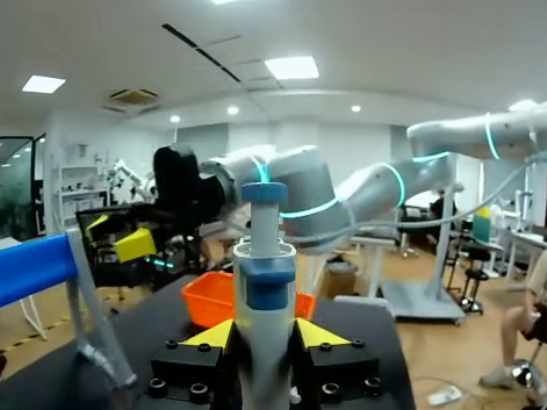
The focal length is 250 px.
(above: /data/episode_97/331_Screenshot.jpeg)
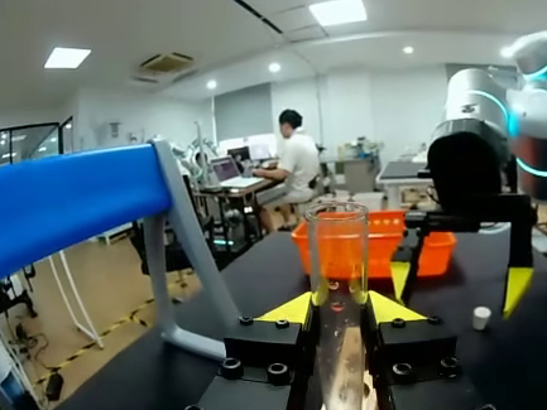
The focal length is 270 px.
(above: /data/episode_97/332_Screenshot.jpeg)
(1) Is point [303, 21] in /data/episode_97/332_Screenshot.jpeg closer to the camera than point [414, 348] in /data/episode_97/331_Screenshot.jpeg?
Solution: no
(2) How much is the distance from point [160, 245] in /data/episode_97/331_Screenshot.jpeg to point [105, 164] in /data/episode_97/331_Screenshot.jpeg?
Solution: 17.2 feet
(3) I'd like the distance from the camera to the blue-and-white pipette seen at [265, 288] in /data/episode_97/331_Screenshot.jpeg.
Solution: 0.3 feet
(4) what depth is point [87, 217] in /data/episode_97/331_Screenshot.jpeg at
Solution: 4.1 feet
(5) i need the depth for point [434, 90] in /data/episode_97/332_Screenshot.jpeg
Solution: 13.5 feet
